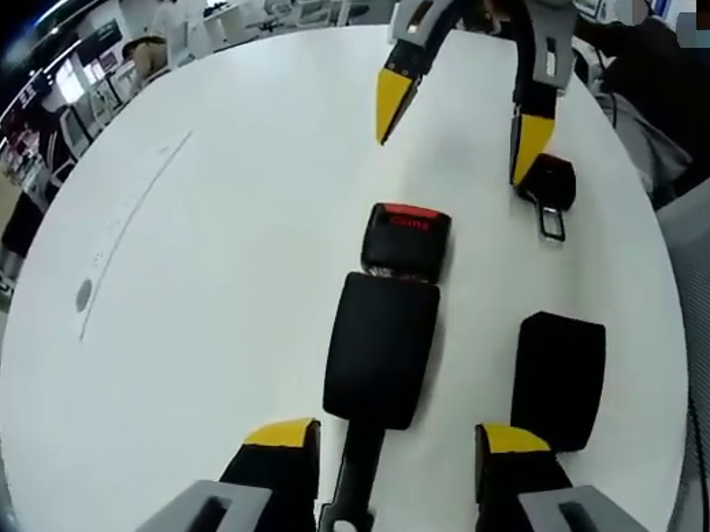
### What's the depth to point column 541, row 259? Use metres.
roughly 0.172 metres

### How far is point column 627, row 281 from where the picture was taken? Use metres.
roughly 0.152 metres

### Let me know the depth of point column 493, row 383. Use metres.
roughly 0.141 metres

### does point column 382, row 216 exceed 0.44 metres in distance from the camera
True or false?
false

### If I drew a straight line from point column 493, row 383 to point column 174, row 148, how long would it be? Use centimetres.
roughly 43.2 centimetres

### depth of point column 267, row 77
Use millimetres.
roughly 366 millimetres

